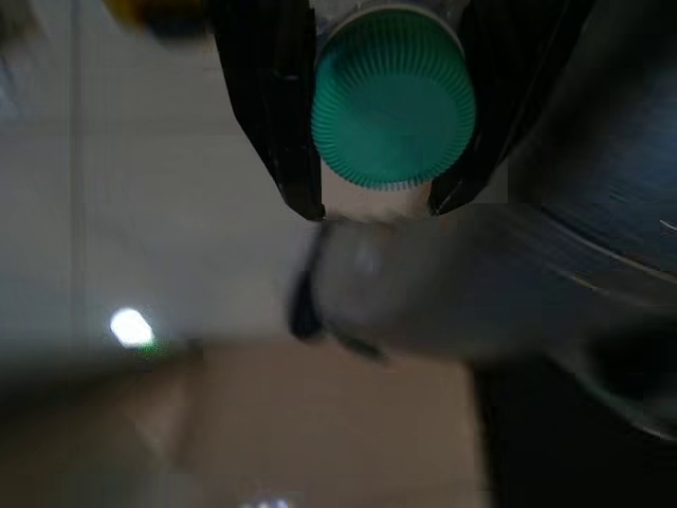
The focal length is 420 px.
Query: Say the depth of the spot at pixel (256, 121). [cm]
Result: Approximately 7.8cm.
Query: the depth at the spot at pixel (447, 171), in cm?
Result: Maybe 9.0cm.
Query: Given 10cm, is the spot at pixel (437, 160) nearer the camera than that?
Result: Yes.
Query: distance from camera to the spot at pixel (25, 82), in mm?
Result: 577mm from the camera.
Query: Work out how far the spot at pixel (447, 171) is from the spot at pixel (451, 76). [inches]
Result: About 0.9in apart.
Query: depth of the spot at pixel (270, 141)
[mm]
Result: Roughly 82mm.
